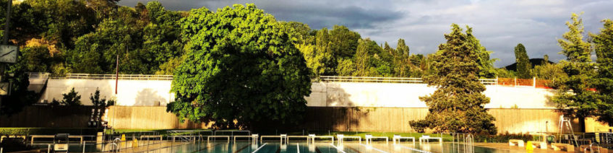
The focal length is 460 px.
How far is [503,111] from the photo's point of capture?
48.0 m

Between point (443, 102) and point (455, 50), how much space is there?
508cm

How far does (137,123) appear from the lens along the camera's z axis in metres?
47.4

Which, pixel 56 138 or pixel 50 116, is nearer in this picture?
pixel 56 138

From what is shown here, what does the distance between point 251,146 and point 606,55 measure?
110 ft

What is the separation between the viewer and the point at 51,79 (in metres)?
50.7

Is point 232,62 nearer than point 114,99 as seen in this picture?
Yes

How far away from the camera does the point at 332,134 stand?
4357cm

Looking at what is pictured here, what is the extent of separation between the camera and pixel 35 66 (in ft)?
225

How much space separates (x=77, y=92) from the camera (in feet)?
160

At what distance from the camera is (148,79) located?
50804 millimetres

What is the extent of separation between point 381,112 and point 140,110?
82.7 feet

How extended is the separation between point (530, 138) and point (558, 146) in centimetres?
1415

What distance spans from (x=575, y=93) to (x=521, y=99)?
5.01 metres

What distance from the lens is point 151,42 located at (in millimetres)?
78791

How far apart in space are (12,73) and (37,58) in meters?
34.4

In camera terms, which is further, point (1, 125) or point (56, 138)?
point (1, 125)

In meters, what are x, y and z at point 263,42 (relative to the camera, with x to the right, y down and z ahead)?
(-3.23, -2.58, 34.24)

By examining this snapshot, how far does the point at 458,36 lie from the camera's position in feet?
133

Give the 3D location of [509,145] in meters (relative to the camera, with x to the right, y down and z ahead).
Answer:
(13.98, 4.76, 31.67)

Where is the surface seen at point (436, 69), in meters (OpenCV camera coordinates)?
(11.76, -0.63, 41.55)
